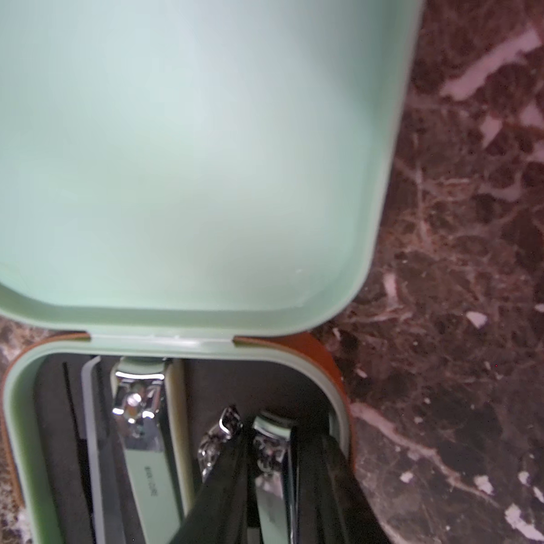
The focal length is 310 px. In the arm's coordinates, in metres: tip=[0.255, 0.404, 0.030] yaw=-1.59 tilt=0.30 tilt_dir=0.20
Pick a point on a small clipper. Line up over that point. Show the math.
Small clipper: pixel (276, 484)
Where the gripper would land: (278, 453)
Gap right in the picture ≈ -0.001 m
Gap up in the picture ≈ -0.007 m
Picture right, in the arm's axes = (cos(yaw), sin(yaw)) = (cos(-1.59), sin(-1.59)) = (-0.019, -1.000)
Picture up, in the arm's axes = (-sin(yaw), cos(yaw)) = (1.000, -0.019)
Move = gap right * picture right + gap up * picture up = -0.001 * (-0.019, -1.000) + (-0.007) * (1.000, -0.019) = (-0.007, 0.001) m
Target = tip + move = (0.255, 0.404) + (-0.007, 0.001) = (0.248, 0.405) m
Distance to move = sqrt((-0.007)^2 + 0.001^2) = 0.007 m
Lined up before moving (within 0.02 m)? 0.007 < 0.02, so yes
